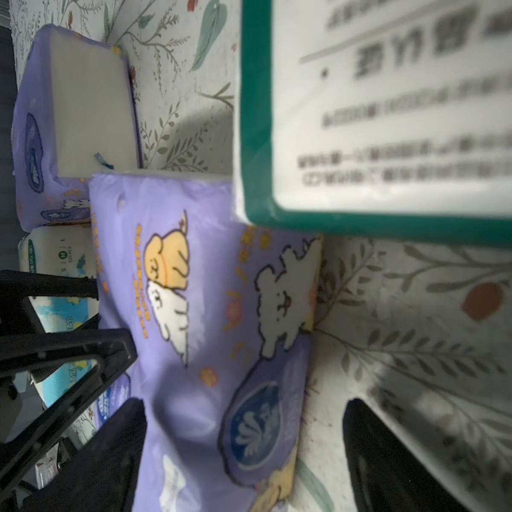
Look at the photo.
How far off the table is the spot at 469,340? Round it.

It's 0 cm up.

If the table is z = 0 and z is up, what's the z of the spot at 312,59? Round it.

Its height is 6 cm.

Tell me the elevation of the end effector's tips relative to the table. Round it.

I'd estimate 4 cm.

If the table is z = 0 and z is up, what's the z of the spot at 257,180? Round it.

It's 6 cm up.

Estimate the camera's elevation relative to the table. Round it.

It's 10 cm up.

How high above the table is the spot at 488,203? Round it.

It's 6 cm up.

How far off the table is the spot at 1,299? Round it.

Its height is 8 cm.

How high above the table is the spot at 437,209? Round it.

Its height is 6 cm.

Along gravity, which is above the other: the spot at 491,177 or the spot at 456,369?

It's the spot at 491,177.

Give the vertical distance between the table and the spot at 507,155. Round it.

It's 6 cm up.

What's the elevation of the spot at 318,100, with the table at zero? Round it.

Its height is 6 cm.

